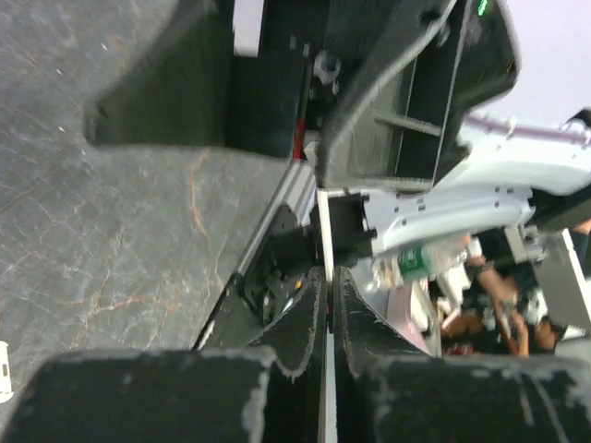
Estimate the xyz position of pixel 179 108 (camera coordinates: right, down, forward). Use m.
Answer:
(-0.048, -0.047, 0.172)

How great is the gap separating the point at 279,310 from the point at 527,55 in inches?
22.88

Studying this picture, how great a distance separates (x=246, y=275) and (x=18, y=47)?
30.3cm

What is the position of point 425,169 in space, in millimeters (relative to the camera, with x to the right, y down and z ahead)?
(53, -21, 160)

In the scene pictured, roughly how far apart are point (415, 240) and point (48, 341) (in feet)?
1.239

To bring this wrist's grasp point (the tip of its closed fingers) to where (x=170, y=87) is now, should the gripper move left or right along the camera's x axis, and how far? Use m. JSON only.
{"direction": "left", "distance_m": 0.063}

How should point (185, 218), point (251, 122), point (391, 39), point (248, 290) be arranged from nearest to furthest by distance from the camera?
point (391, 39), point (251, 122), point (185, 218), point (248, 290)

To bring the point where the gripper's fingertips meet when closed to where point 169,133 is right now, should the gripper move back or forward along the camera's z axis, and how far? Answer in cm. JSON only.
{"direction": "forward", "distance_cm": 2.1}

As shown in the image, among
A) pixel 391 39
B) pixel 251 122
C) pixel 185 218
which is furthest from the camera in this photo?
pixel 185 218

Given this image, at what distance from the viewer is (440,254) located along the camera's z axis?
2.650 feet

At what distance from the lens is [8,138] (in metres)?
0.317

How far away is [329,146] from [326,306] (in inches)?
1.67

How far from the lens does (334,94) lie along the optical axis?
7.70 inches

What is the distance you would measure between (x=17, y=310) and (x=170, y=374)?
30.6 centimetres

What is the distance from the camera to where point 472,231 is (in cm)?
46.2

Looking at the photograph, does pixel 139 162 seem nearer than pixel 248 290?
Yes

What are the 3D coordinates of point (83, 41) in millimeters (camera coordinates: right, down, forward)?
(-204, -175, 407)

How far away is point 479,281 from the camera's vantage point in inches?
58.14

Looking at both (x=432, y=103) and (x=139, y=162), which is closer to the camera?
(x=432, y=103)

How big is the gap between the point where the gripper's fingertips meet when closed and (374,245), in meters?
0.332

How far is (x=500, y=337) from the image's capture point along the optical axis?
10.475 feet

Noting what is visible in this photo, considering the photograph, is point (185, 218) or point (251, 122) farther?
point (185, 218)

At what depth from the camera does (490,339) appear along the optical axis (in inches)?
129.66

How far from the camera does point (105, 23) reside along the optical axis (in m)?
0.440

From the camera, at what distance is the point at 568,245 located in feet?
2.806

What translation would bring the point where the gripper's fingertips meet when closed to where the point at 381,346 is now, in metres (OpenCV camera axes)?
(0.003, 0.005, -0.074)

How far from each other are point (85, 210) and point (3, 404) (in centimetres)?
15.0
